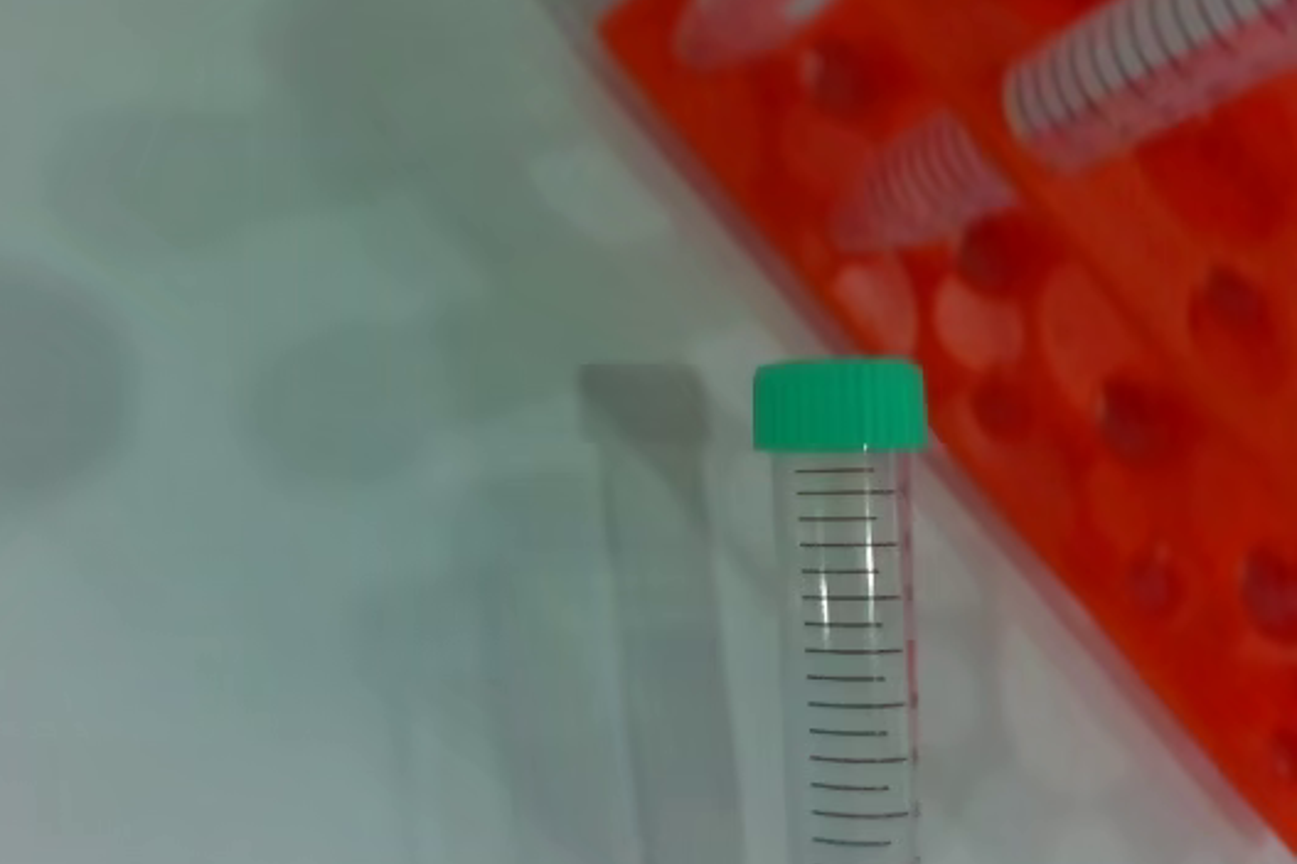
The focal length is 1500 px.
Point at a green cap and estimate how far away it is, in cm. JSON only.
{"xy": [840, 404], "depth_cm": 17.5}
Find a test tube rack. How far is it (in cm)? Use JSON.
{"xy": [1103, 336], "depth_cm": 24.6}
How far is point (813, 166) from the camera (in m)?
0.23
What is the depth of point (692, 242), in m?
0.23
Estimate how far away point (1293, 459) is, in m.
0.19
